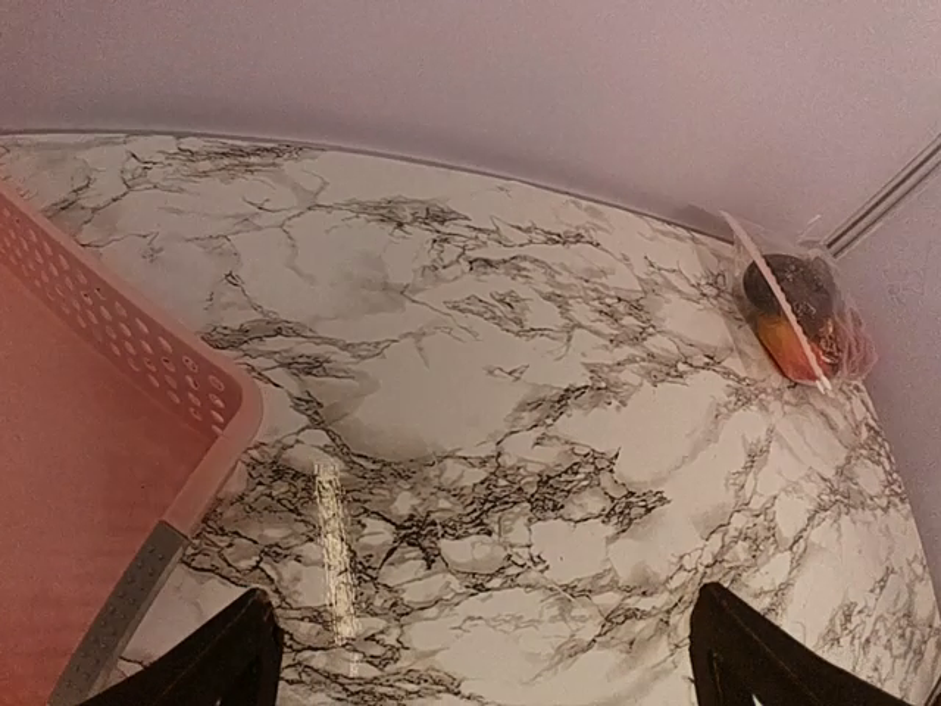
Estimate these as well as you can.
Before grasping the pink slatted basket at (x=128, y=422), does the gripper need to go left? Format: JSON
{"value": true}
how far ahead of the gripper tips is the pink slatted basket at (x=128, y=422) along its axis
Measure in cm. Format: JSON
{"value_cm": 12}
